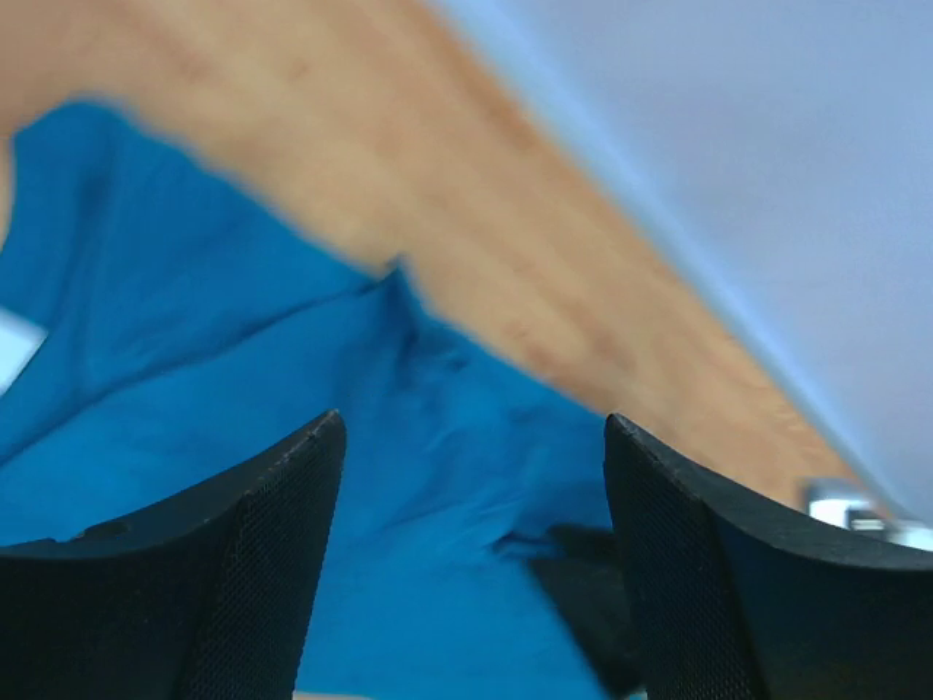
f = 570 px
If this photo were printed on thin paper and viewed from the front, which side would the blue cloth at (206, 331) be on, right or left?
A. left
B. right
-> A
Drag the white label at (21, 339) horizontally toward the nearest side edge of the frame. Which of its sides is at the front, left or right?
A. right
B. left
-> B
